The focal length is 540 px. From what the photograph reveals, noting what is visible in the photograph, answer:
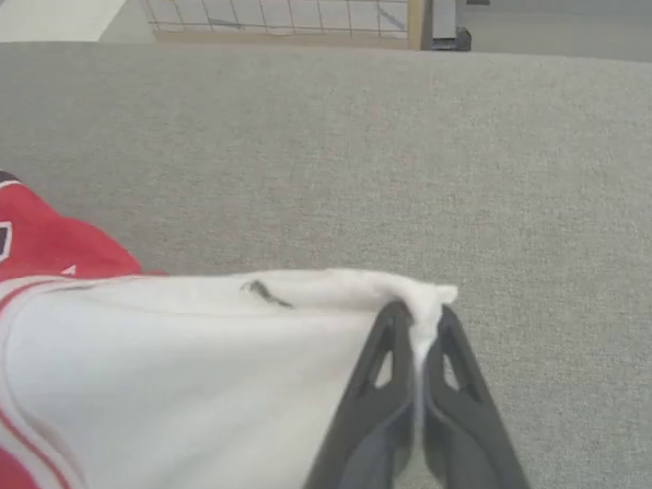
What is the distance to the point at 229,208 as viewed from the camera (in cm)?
32.7

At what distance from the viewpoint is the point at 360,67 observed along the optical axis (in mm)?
408

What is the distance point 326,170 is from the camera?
33.8cm

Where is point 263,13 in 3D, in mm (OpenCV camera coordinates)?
(-100, -387, 940)

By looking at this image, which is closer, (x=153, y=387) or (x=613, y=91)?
(x=153, y=387)

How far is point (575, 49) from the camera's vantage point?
3.217 feet

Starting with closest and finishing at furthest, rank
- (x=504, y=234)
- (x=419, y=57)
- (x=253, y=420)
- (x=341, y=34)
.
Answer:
(x=253, y=420) → (x=504, y=234) → (x=419, y=57) → (x=341, y=34)

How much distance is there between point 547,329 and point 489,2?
99.5 cm

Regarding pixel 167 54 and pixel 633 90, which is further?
pixel 167 54

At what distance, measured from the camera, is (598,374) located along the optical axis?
0.809ft

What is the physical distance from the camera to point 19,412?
133 millimetres

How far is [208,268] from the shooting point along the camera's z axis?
300 millimetres

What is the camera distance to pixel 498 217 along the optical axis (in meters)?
0.305

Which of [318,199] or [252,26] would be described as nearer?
[318,199]

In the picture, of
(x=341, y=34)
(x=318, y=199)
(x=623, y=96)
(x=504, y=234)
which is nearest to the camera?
(x=504, y=234)

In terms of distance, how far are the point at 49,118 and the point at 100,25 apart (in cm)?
57.0

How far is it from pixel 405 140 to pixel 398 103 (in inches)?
1.62

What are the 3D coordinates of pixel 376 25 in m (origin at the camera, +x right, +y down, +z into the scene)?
(0.089, -0.366, 0.911)

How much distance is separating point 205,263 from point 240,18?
766 mm

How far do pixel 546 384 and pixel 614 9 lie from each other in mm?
1056

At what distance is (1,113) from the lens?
1.340 feet

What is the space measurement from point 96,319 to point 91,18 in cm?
91.6

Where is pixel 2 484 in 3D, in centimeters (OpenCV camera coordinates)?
(-8.3, 6.3, 14.8)
